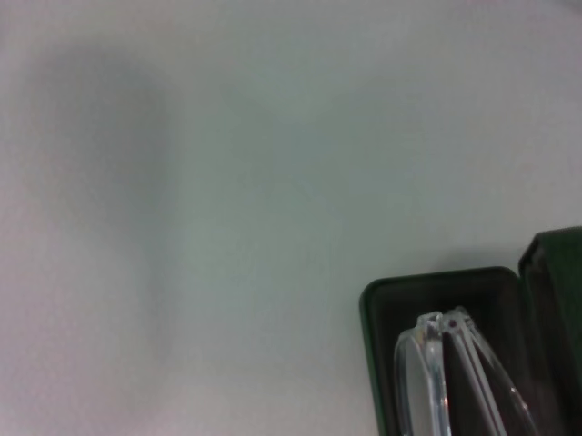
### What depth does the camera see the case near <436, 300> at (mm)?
220 mm.

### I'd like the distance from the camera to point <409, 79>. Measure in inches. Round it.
11 in.

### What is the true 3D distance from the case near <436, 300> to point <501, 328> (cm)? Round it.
3 cm.

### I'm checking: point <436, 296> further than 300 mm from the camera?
No.

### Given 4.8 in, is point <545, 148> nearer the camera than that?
No.

